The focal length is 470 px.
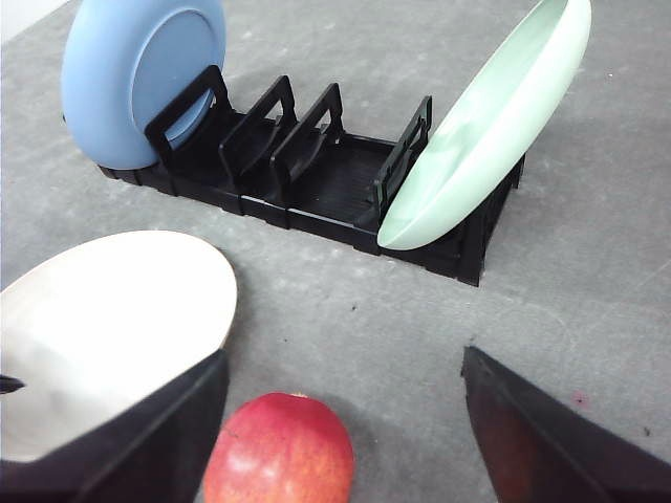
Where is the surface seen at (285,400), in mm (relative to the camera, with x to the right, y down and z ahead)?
(-32, 83, 261)

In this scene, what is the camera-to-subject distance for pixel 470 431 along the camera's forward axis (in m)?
0.291

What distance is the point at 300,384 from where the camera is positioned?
32.8 centimetres

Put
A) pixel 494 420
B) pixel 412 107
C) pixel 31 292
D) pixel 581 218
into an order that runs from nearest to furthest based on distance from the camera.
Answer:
pixel 494 420 < pixel 581 218 < pixel 31 292 < pixel 412 107

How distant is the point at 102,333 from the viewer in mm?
383

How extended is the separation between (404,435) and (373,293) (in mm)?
107

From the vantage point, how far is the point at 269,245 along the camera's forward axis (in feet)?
1.350

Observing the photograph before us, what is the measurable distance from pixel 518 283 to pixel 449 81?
26.6 cm

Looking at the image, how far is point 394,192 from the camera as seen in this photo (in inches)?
15.00

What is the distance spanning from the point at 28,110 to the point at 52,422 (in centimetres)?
46.6

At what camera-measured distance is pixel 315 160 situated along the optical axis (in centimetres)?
43.7

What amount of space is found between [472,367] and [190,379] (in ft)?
0.218

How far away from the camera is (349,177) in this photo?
441mm

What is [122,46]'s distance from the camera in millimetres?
364

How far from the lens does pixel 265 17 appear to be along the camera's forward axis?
67.8 centimetres

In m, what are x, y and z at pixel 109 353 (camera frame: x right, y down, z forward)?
(-0.182, 0.080, 0.369)

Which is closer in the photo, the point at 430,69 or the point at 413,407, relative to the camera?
the point at 413,407

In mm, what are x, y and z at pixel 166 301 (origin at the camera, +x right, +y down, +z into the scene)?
(-147, 42, 392)

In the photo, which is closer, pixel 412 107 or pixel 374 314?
pixel 374 314

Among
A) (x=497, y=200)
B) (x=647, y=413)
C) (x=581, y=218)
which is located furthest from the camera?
(x=581, y=218)

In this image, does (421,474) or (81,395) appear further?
(81,395)

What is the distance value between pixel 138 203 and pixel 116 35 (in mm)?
168

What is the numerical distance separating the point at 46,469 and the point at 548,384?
0.958ft
